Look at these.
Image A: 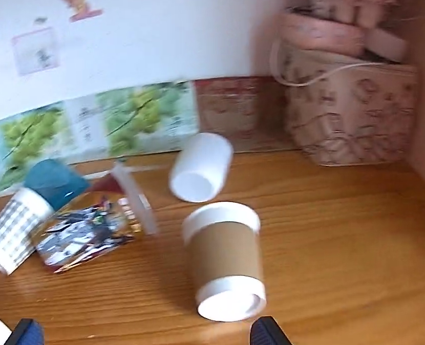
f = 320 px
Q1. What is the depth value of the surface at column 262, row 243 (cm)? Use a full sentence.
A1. The surface at column 262, row 243 sits 33.3 cm from the camera.

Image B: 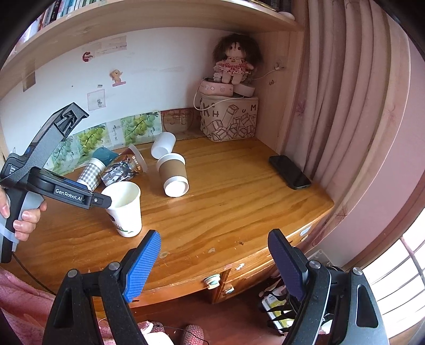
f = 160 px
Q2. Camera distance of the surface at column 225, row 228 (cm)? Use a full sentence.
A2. From the lens, the surface at column 225, row 228 is about 31.2 cm away.

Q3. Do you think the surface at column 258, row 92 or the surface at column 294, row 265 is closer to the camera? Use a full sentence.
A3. Comparing the surface at column 258, row 92 with the surface at column 294, row 265, the nearer to the camera is the surface at column 294, row 265.

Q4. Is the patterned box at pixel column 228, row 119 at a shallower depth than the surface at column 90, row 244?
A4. No.

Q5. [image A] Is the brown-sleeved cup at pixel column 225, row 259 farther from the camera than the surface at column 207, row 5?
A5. No.

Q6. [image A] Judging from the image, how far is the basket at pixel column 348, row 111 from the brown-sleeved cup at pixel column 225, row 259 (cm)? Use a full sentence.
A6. Measured in 3D, the distance from the basket at pixel column 348, row 111 to the brown-sleeved cup at pixel column 225, row 259 is 30.5 cm.

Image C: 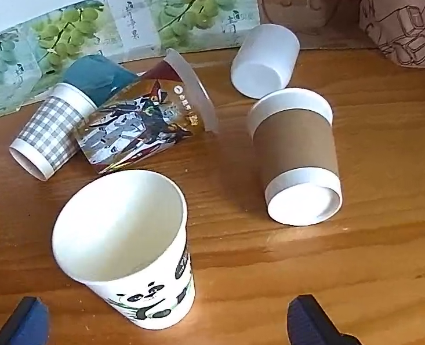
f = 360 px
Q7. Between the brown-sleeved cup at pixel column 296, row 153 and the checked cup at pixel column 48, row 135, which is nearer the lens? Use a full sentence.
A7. For the checked cup at pixel column 48, row 135 versus the brown-sleeved cup at pixel column 296, row 153, closer to the camera is the brown-sleeved cup.

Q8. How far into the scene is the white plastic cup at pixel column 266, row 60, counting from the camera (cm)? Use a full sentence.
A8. The distance from the camera to the white plastic cup at pixel column 266, row 60 is 35.3 cm.

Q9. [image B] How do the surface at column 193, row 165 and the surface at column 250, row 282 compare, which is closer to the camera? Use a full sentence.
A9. Of the surface at column 193, row 165 and the surface at column 250, row 282, the shallower in depth is the surface at column 193, row 165.

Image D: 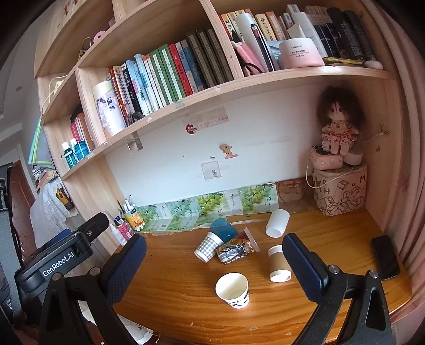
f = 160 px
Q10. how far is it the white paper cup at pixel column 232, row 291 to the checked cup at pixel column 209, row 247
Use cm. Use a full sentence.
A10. As the crow flies, the white paper cup at pixel column 232, row 291 to the checked cup at pixel column 209, row 247 is 18.2 cm.

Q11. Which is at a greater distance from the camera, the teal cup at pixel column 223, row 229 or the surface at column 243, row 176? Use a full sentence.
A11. Between the surface at column 243, row 176 and the teal cup at pixel column 223, row 229, the one that lies farther from the camera is the surface at column 243, row 176.

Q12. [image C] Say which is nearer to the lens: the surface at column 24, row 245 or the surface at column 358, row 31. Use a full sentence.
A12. In the comparison between the surface at column 24, row 245 and the surface at column 358, row 31, the closer to the camera is the surface at column 24, row 245.

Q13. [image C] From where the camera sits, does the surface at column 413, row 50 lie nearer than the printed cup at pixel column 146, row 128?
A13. No.

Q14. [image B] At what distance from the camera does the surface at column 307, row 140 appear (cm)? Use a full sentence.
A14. The range from the camera to the surface at column 307, row 140 is 42.3 cm.

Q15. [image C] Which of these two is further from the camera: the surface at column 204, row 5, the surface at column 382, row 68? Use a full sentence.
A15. Comparing how far the surface at column 204, row 5 and the surface at column 382, row 68 are from the camera, the farther is the surface at column 204, row 5.

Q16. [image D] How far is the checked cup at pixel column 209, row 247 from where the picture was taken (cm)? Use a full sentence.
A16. The checked cup at pixel column 209, row 247 sits 49.3 cm from the camera.

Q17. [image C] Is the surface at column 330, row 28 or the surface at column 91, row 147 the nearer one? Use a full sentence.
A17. Of the surface at column 330, row 28 and the surface at column 91, row 147, nearest the camera position is the surface at column 91, row 147.

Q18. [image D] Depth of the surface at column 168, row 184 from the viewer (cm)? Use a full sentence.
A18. The distance from the camera to the surface at column 168, row 184 is 73.8 cm.

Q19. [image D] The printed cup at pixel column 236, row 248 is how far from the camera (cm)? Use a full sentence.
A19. The printed cup at pixel column 236, row 248 sits 44.2 cm from the camera.

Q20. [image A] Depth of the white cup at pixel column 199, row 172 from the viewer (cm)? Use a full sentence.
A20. The white cup at pixel column 199, row 172 sits 36.7 cm from the camera.

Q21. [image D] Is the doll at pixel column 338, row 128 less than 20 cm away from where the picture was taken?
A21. No.

